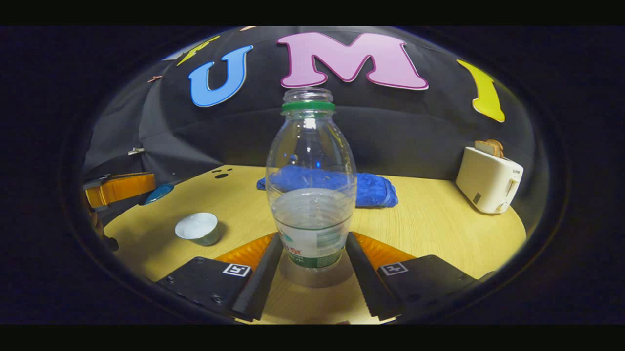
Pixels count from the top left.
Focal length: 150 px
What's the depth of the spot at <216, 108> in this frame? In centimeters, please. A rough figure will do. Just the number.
40
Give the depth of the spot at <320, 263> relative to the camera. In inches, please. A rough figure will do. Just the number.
5
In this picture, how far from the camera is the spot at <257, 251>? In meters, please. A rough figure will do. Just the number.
0.10
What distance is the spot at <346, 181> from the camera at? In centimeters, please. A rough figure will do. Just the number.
9
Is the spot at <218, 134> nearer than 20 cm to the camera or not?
No
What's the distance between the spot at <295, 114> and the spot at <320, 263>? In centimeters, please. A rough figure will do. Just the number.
14
